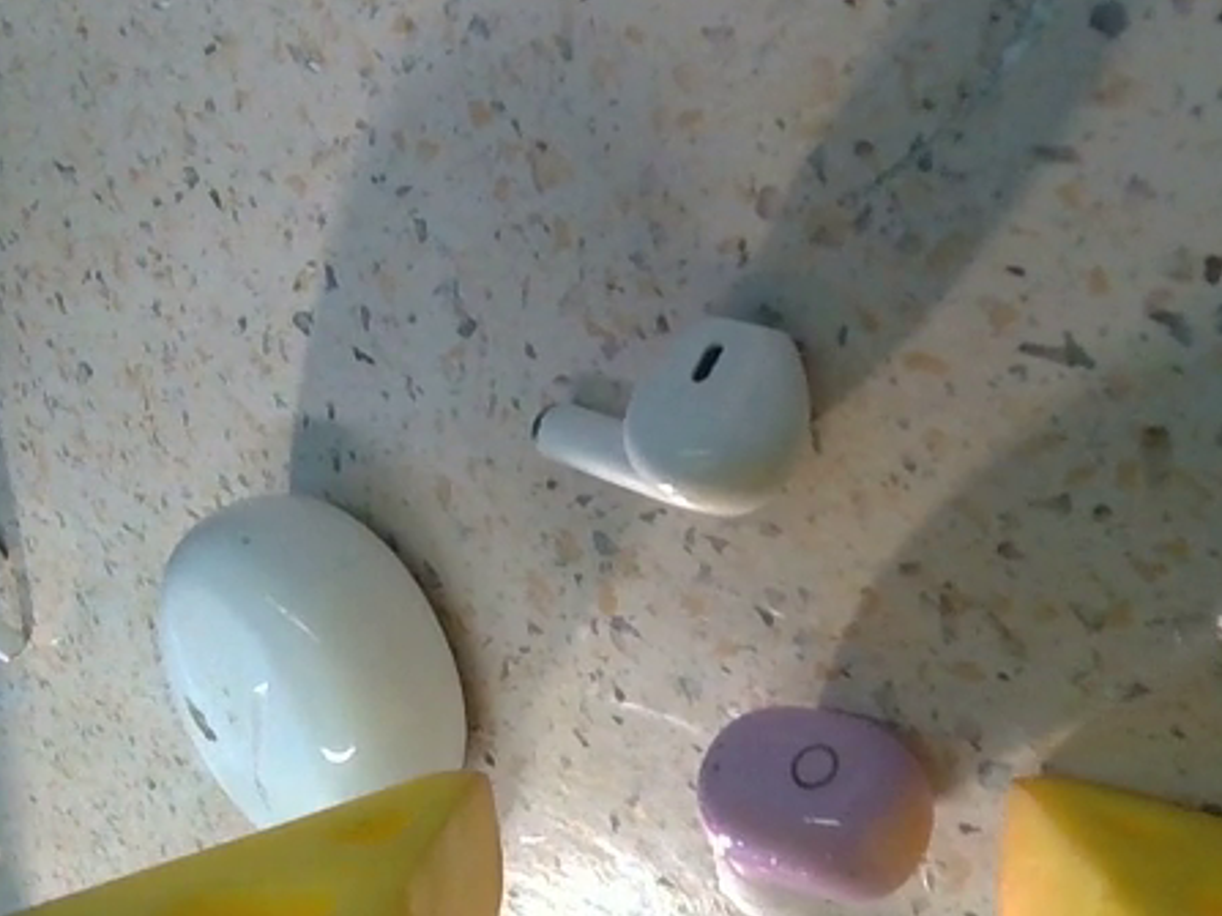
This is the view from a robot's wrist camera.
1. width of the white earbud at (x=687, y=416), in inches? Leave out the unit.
0.6
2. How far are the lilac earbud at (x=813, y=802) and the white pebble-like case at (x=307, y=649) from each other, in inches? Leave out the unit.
2.6
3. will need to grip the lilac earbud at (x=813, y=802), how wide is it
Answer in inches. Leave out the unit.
0.8
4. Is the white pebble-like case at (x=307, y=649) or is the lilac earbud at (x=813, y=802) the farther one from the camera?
white pebble-like case
